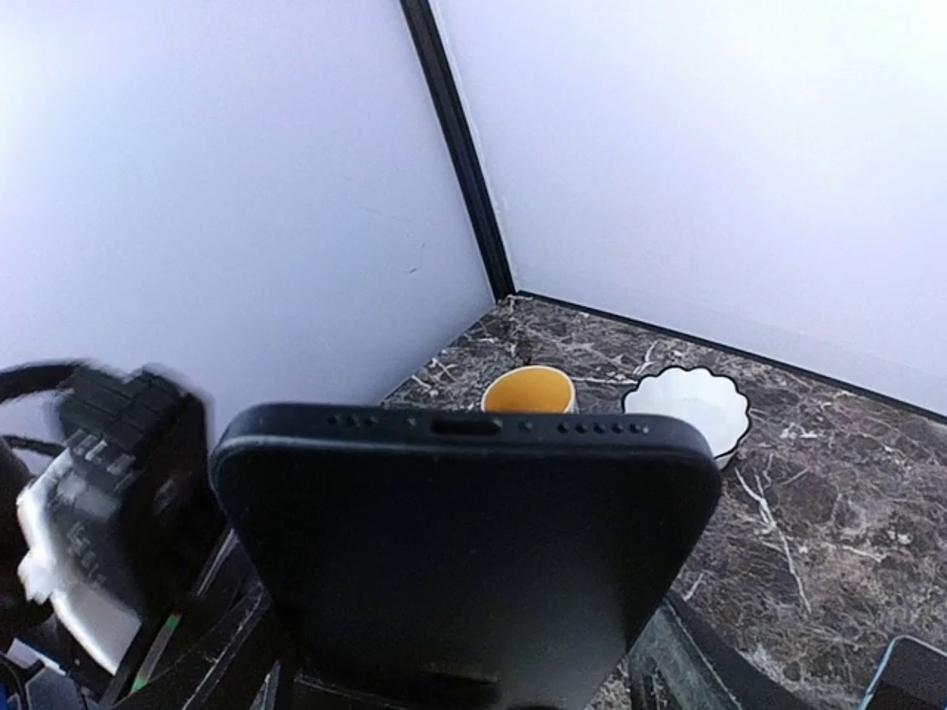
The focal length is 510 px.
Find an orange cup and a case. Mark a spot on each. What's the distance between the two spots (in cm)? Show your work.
Orange cup: pixel (528, 392), depth ~ 49.8 cm
Case: pixel (466, 549), depth ~ 6.9 cm
Offset across the image ~ 6.8 cm
Depth offset = 49.8 - 6.9 = 42.9 cm
Distance = sqrt(offset across the image**2 + depth offset**2) = sqrt(6.8**2 + 42.9**2) = 43.4 cm
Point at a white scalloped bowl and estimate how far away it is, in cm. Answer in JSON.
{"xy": [688, 406], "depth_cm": 52.6}
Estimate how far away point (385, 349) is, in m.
0.758
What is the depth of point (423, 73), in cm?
67.5
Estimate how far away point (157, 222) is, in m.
0.485
